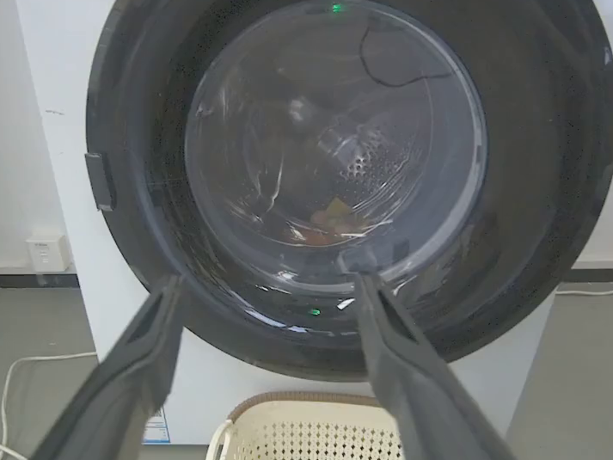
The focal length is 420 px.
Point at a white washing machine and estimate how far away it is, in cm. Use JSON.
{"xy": [334, 118], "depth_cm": 47.2}
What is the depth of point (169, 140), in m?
0.455
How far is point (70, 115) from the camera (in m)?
0.446
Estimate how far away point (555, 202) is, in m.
0.427
